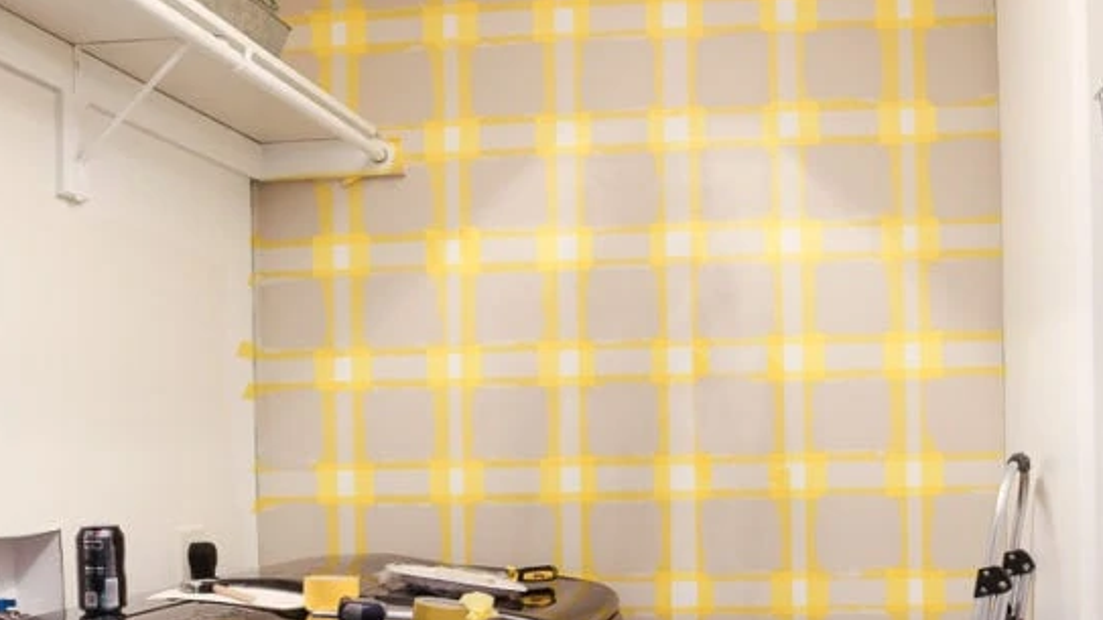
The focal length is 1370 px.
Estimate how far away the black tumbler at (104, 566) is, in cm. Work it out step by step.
Endpoints: (99, 525), (103, 618)
Physical span ≈ 14.0 cm
Apparent span = √((103 - 99)² + (618 - 525)²) = 93 px
Distance from the camera = focal length · physical span / apparent span = 1370 · 14.0 / 93 = 206.2 cm
